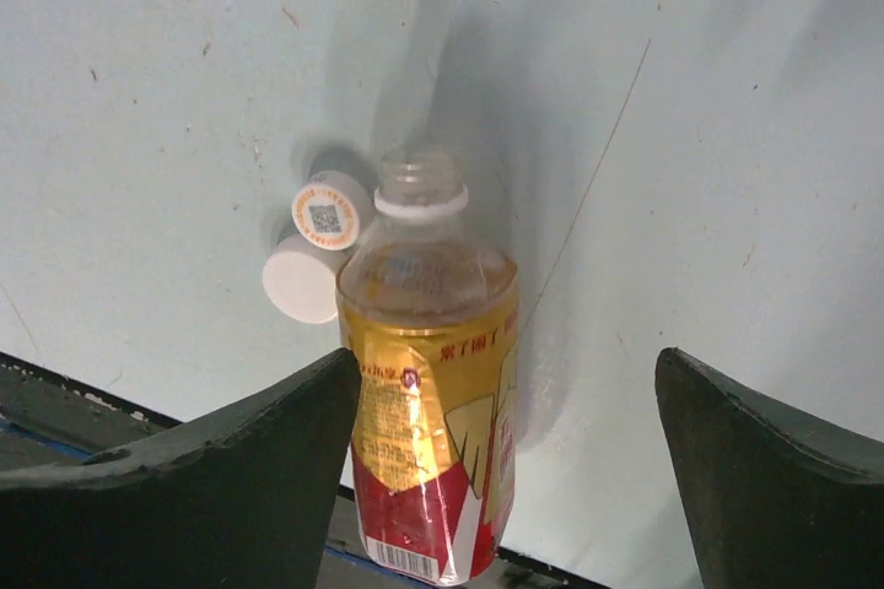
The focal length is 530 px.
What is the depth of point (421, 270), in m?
0.181
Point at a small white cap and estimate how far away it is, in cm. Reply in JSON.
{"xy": [298, 273], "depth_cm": 22.6}
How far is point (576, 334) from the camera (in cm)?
23.4
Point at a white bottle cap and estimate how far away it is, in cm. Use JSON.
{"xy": [332, 209], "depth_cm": 20.6}
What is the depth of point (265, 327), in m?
0.260
